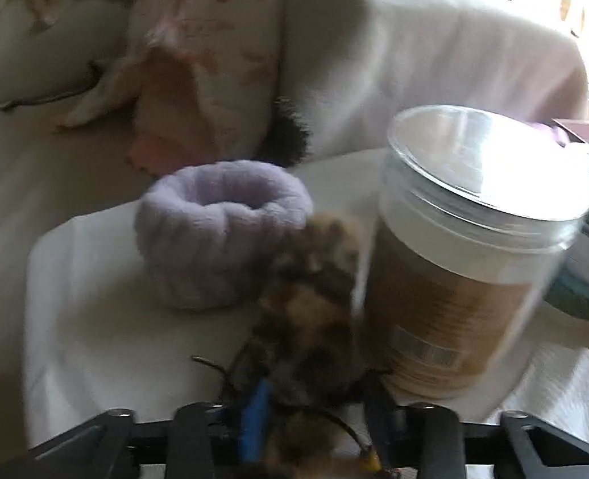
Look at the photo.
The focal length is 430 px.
Which has the larger depth value, point [159, 184] or the furry tail charm near [308, 317]?
point [159, 184]
Of point [451, 305] and point [127, 428], is the latter farther from the camera?
no
How far away does point [362, 159] sit from the point where this was shot (inches)?
12.1 inches
please estimate depth for point [124, 290]
In inches, please.
8.3 inches
camera to point [500, 65] distance pls
In inches, please.
11.9 inches
Give the depth of point [540, 281] relative to the camera. In inches, please.
5.0 inches
how far the furry tail charm near [308, 317] from point [451, 305]
In inches, please.
2.1 inches
Calculate the distance from point [124, 290] to point [159, 184]. In inches, please.
2.4 inches
